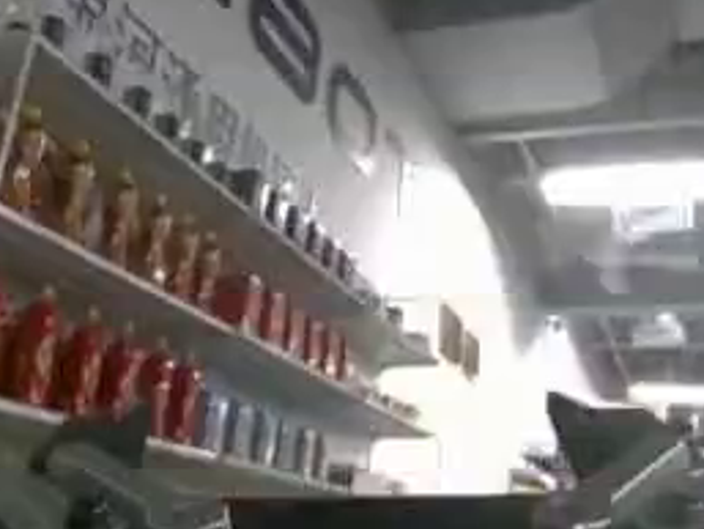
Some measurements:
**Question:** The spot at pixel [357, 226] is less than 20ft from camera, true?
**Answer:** yes

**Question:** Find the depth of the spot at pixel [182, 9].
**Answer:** Somewhere near 9.2ft.

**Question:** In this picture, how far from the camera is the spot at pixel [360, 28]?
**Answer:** It's about 14.3ft away.

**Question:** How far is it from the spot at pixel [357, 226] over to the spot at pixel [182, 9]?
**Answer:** approx 5.4ft

